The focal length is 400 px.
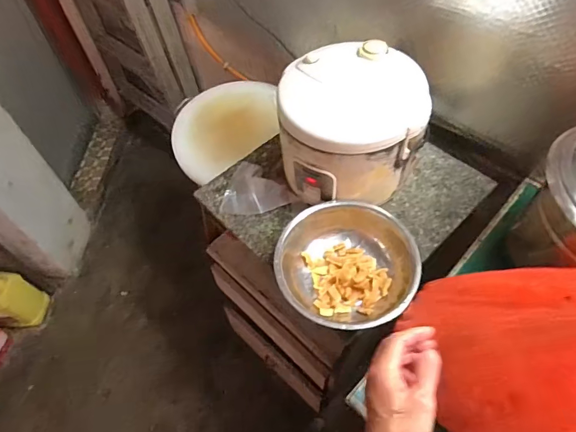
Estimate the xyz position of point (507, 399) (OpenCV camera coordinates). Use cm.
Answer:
(28.9, 24.1, 52.3)

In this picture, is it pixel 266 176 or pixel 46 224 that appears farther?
pixel 46 224

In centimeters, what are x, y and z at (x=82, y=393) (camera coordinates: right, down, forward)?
(-76.4, 65.8, 147.6)

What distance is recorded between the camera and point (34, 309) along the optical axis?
149.8 cm

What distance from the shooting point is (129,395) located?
1486mm

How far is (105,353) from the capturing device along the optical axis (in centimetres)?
153.2

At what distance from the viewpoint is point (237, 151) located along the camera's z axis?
46.17 inches

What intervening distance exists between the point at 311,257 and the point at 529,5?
55.9cm

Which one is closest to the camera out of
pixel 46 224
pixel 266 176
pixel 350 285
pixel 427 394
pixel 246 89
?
pixel 427 394

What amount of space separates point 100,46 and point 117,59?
0.10m

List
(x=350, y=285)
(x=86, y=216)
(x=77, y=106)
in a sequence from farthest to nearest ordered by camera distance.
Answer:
(x=77, y=106) → (x=86, y=216) → (x=350, y=285)

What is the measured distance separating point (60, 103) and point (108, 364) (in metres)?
1.18

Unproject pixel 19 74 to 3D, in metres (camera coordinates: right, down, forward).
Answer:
(-1.065, -0.560, 1.579)

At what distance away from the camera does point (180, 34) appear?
1508 mm

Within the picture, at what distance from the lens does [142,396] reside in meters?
1.48

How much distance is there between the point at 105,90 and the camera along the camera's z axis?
2037mm

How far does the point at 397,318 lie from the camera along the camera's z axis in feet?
1.99

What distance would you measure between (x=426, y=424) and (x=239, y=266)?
71.8cm

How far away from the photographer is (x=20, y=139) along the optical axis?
1.33 m

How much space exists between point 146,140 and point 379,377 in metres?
2.18

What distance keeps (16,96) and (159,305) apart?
101.5 centimetres

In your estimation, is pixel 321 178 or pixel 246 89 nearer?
pixel 321 178

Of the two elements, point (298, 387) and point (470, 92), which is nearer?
point (470, 92)
